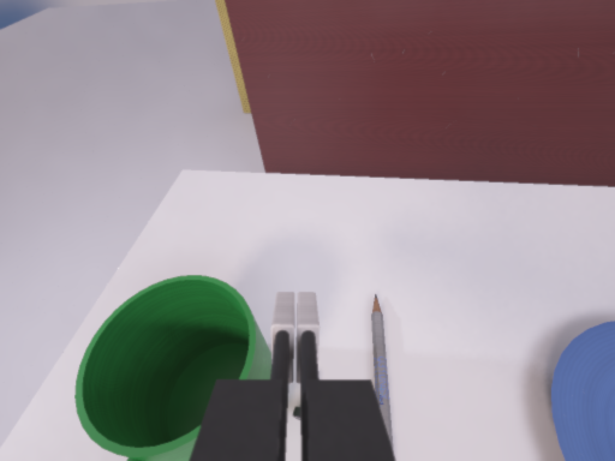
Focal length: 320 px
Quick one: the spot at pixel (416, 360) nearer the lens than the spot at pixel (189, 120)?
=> yep
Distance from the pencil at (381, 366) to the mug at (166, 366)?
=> ~142 mm
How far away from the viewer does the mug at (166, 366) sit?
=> ~208 mm
